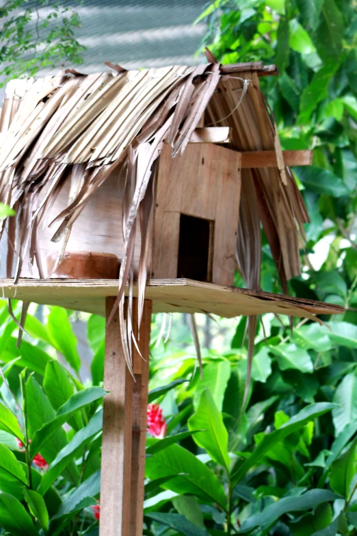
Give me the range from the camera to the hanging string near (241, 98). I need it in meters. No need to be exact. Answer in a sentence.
The distance between the camera and the hanging string near (241, 98) comes out to 1.7 meters.
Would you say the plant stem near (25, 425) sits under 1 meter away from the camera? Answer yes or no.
no
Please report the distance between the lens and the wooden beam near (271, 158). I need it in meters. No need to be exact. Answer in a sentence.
Measured from the camera, the wooden beam near (271, 158) is 1.9 meters away.
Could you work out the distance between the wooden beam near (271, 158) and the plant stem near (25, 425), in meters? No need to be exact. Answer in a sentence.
Measured point to point, the wooden beam near (271, 158) and the plant stem near (25, 425) are 0.8 meters apart.
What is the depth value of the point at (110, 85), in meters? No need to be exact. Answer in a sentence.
The range from the camera to the point at (110, 85) is 1.8 meters.
